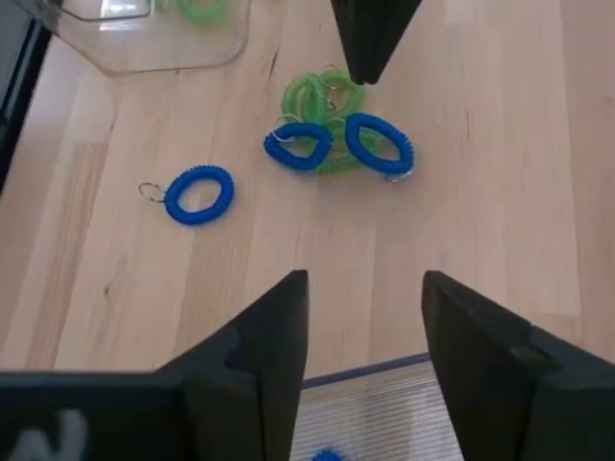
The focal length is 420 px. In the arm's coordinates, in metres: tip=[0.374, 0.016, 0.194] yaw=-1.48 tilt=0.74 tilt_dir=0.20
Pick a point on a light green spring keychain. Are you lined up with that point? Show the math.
Light green spring keychain: at (314, 92)
Going straight down, the gripper lands at: (367, 359)
Error right in the image: about -0.037 m
Error up in the image: about 0.208 m
Image right, in the arm's axes = (cos(yaw), sin(yaw)) = (cos(-1.48), sin(-1.48)) = (0.091, -0.996)
Image up, in the arm's axes = (-sin(yaw), cos(yaw)) = (0.996, 0.091)
Move = error right * image right + error up * image up = -0.037 * (0.091, -0.996) + 0.208 * (0.996, 0.091) = (0.204, 0.056) m
New position = tip + move = (0.374, 0.016) + (0.204, 0.056) = (0.578, 0.072) m
Length of the move = sqrt(0.204^2 + 0.056^2) = 0.212 m
Lined up (within 0.02 m)? 0.212 >= 0.02, so no
